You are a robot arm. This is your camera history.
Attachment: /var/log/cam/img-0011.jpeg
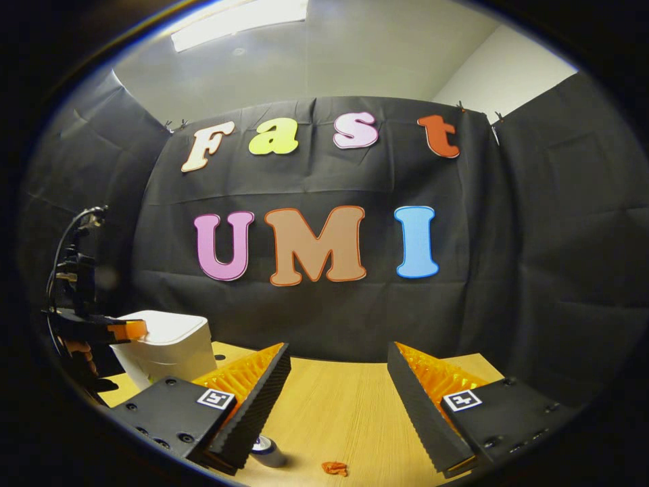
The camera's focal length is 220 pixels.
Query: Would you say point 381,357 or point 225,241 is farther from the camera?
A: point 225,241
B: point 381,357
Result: A
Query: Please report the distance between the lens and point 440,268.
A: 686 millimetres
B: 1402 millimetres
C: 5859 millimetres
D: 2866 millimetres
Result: A
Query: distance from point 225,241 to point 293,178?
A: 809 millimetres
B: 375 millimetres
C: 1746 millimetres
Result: B
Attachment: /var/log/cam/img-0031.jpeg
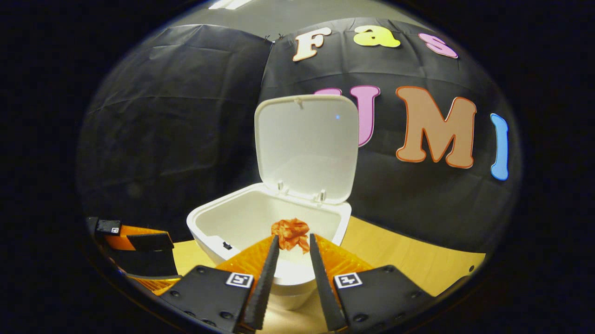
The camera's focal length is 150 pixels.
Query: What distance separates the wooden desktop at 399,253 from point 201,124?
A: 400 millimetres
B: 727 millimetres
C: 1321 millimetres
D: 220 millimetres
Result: C
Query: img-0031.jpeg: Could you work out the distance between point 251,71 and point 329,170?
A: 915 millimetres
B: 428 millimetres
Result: A
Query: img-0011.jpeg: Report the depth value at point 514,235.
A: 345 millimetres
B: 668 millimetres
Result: B
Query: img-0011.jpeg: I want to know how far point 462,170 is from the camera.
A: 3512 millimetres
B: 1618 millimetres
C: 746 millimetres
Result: C
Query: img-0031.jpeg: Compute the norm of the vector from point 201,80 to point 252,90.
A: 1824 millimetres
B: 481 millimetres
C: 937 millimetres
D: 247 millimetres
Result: B
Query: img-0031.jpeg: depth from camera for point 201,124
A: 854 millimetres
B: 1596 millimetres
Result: A
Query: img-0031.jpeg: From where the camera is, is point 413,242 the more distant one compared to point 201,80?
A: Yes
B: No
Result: B
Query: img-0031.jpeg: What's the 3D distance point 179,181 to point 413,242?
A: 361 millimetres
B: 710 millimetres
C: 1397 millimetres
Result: C
